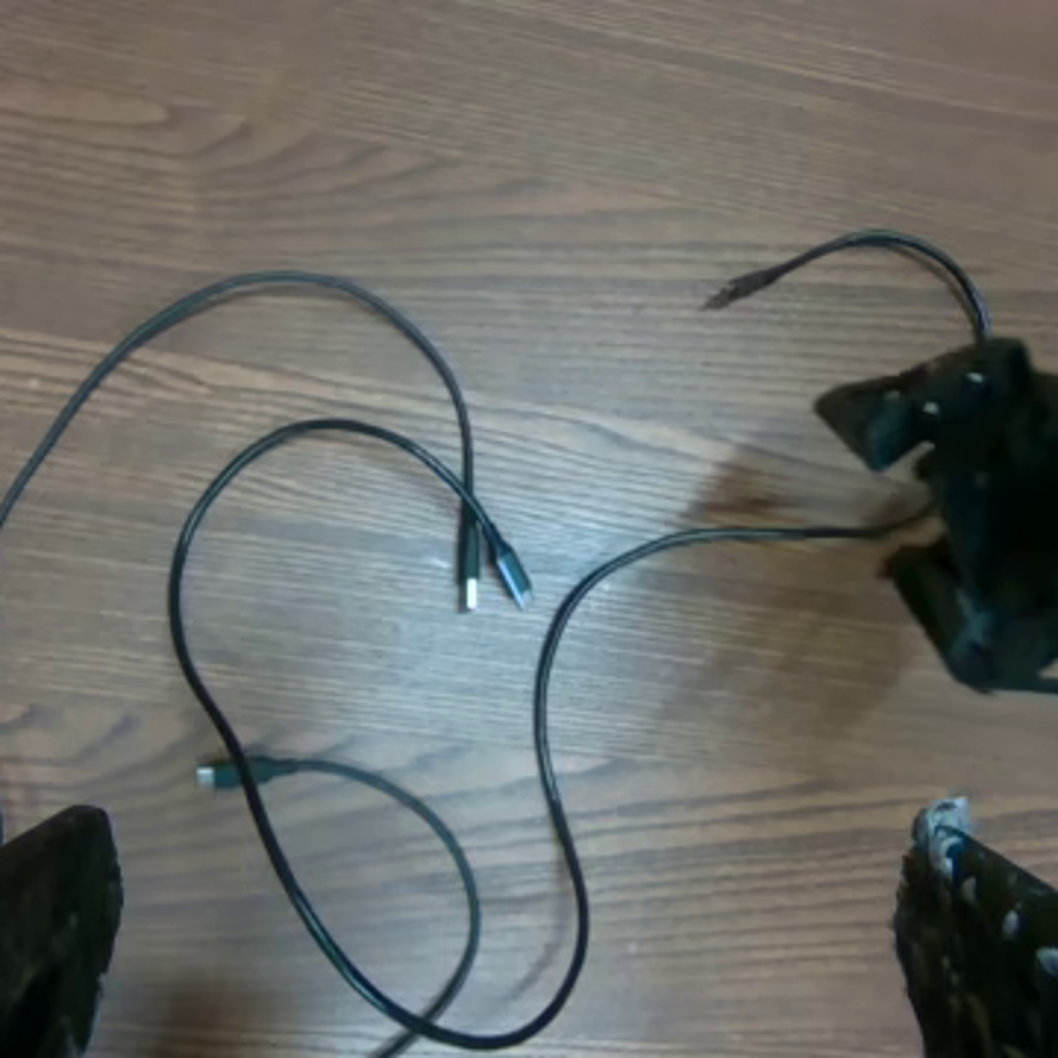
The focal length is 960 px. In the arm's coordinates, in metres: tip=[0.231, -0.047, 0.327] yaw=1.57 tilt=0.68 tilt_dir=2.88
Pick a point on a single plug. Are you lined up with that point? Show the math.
Single plug: pixel (218, 777)
Spot straight below the gripper: (363, 753)
Offset right in the picture ≈ -0.060 m
Offset up in the picture ≈ -0.010 m
Picture right, in the arm's axes = (cos(yaw), sin(yaw)) = (cos(1.57), sin(1.57)) = (0.001, 1.000)
Picture up, in the arm's axes = (-sin(yaw), cos(yaw)) = (-1.000, 0.001)
Move = offset right * picture right + offset up * picture up = -0.060 * (0.001, 1.000) + (-0.010) * (-1.000, 0.001) = (0.010, -0.060) m
New position = tip + move = (0.231, -0.047) + (0.010, -0.060) = (0.241, -0.107) m
Length of the move = sqrt(0.010^2 + (-0.060)^2) = 0.061 m
Lined up (within 0.02 m)? 0.061 >= 0.02, so no
